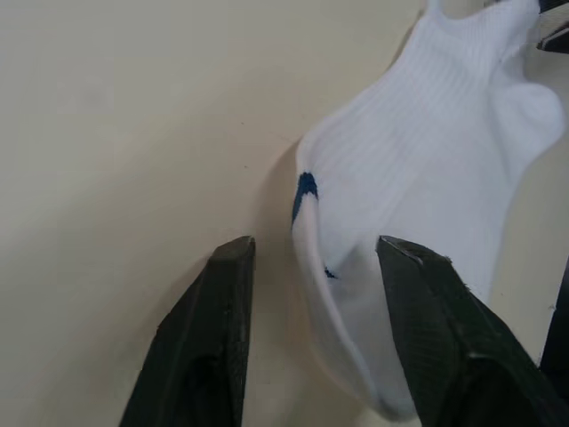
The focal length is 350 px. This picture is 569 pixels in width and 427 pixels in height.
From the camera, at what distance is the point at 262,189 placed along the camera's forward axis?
0.11 meters

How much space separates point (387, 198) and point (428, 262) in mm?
48

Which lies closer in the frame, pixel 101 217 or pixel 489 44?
pixel 101 217

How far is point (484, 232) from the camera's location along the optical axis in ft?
0.46

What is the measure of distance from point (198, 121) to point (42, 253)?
0.190 ft

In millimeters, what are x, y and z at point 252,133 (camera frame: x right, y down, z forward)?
(-11, -26, 117)

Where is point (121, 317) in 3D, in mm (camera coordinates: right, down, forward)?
(-41, 26, 86)

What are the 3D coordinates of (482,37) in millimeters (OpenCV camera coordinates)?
(104, -93, 185)

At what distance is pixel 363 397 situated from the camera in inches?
3.15

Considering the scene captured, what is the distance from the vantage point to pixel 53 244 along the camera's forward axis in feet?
0.29

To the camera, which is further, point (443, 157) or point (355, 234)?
point (443, 157)

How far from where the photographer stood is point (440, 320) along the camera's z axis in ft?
0.21

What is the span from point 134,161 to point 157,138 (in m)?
0.01

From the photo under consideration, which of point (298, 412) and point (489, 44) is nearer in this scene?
point (298, 412)

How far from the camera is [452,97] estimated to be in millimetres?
162

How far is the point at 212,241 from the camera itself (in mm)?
100

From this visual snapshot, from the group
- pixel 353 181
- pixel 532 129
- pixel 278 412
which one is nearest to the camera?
pixel 278 412

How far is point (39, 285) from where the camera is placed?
83 millimetres

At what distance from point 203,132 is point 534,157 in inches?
6.32

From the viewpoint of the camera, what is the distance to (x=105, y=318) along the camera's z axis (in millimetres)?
85

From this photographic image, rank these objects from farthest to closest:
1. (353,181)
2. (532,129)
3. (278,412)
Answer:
1. (532,129)
2. (353,181)
3. (278,412)

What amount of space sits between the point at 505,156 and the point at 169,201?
5.94 inches

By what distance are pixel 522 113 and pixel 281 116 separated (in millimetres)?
136
